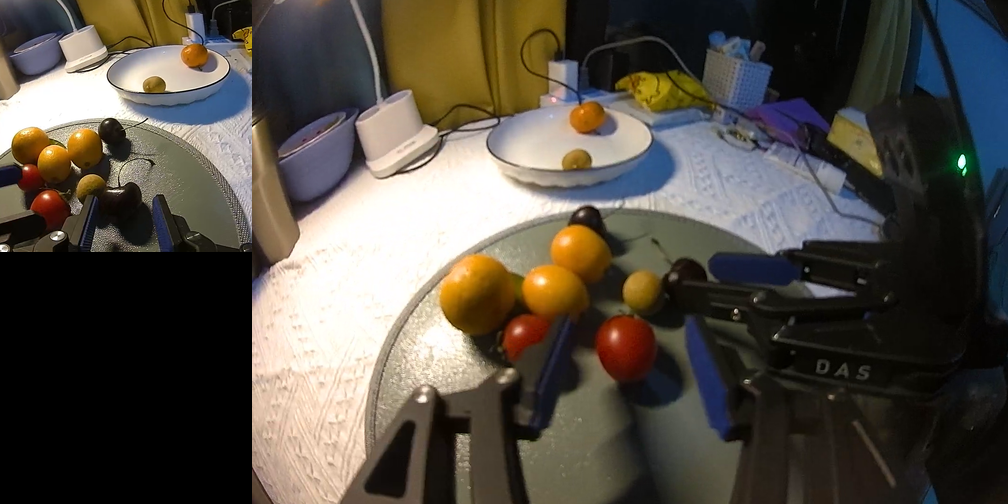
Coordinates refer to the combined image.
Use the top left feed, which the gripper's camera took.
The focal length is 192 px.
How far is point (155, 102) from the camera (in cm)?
20.9
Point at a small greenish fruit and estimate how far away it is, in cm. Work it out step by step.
Location: (154, 83)
Edge pixels: (142, 85), (165, 84)
Span in pixels = √((165 - 142)² + (85 - 84)²) = 23 px
Actual span ≈ 2.8 cm
Distance from the camera = focal length · actual span / span in pixels = 192 · 2.8 / 23 = 23.4 cm
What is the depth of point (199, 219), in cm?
12.2
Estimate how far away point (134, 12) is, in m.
0.335
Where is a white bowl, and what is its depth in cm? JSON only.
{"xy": [190, 92], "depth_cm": 18.6}
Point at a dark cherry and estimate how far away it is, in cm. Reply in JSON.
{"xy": [120, 199], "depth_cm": 12.5}
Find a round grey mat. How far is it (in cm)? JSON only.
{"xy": [190, 170], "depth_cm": 15.3}
